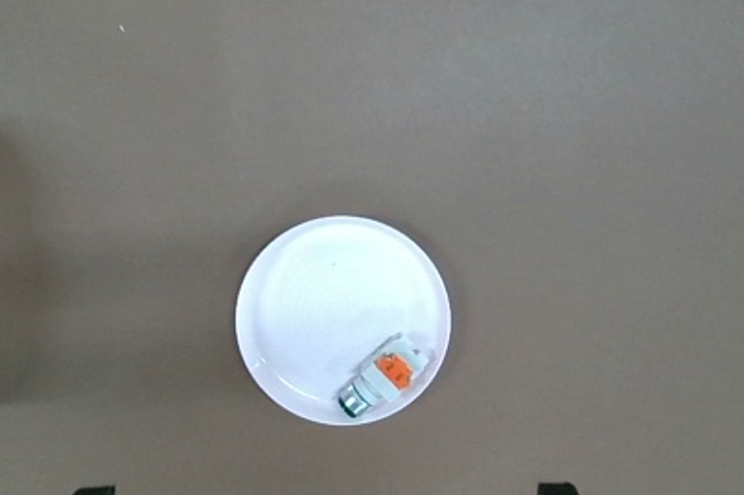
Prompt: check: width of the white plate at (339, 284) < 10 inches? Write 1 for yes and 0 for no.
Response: 1

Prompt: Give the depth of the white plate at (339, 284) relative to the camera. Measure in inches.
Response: 24.4 inches.

